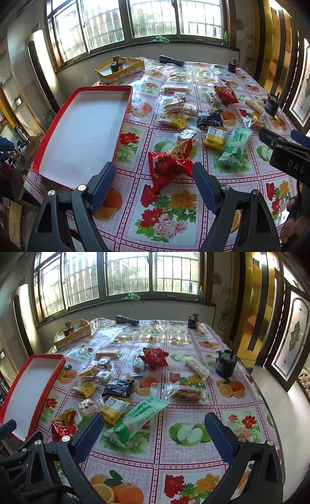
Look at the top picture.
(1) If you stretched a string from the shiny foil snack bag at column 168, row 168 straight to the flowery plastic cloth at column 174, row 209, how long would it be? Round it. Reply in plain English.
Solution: I'd say 7cm.
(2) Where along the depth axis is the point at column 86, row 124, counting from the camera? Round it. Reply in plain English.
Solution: Close to 27cm.
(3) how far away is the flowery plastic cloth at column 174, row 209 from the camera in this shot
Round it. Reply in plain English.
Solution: I'd estimate 15cm.
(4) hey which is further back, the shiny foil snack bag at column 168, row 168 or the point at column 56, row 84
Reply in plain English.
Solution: The point at column 56, row 84 lies farther out.
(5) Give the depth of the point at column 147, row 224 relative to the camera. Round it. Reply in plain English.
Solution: 14cm or so.
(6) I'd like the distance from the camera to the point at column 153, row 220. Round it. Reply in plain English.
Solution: About 14cm.
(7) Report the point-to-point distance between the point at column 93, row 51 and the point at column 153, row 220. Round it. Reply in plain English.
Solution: Straight line: 192cm.
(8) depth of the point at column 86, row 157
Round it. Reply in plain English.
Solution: Maybe 21cm.
